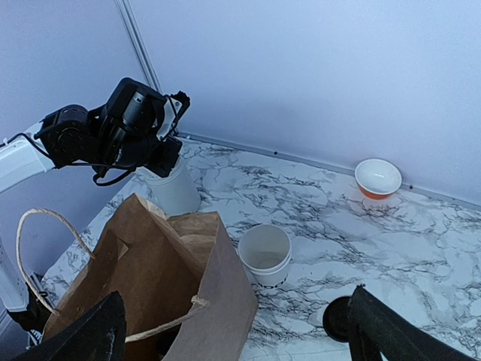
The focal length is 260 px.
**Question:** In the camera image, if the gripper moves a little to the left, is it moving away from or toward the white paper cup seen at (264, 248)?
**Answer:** Away from.

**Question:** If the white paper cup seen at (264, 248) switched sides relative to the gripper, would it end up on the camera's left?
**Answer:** Yes.

